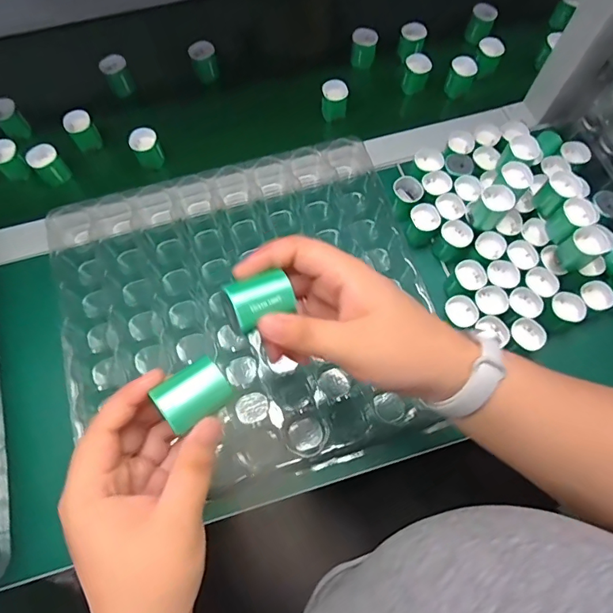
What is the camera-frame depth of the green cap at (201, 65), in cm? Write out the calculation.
Opposite edges: (197, 41), (212, 82)
Physical size across the line of sight ≈ 5.4 cm
Size in pixels = √((212 - 197)² + (82 - 41)²) = 44 px
Focal length ≈ 450 px
Distance = focal length × physical size / size in pixels = 450 × 5.4 / 44 = 55.2 cm
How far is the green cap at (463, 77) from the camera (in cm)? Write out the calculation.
Opposite edges: (467, 55), (454, 99)
Physical size across the line of sight ≈ 5.5 cm
Size in pixels = √((467 - 454)² + (99 - 55)²) = 46 px
Distance = focal length × physical size / size in pixels = 450 × 5.5 / 46 = 53.8 cm
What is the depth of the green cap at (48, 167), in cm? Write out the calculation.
Opposite edges: (34, 146), (61, 185)
Physical size across the line of sight ≈ 5.2 cm
Size in pixels = √((61 - 34)² + (185 - 146)²) = 47 px
Distance = focal length × physical size / size in pixels = 450 × 5.2 / 47 = 49.8 cm
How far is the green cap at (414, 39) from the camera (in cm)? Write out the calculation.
Opposite edges: (410, 22), (403, 62)
Physical size across the line of sight ≈ 5.1 cm
Size in pixels = √((410 - 403)² + (62 - 22)²) = 41 px
Distance = focal length × physical size / size in pixels = 450 × 5.1 / 41 = 56.0 cm
